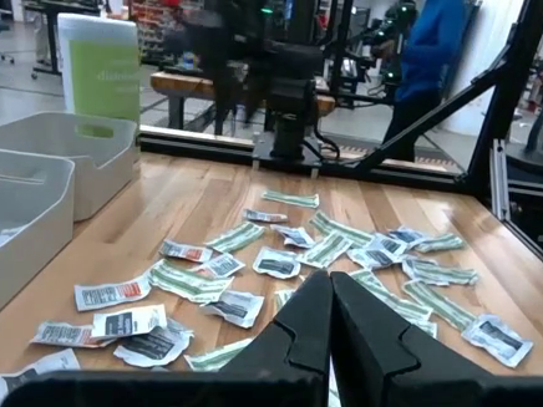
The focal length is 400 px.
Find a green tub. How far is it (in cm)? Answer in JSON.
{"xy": [102, 67], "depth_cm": 57.9}
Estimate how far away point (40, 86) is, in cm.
441.6
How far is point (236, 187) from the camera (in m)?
0.639
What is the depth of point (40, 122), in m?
0.564
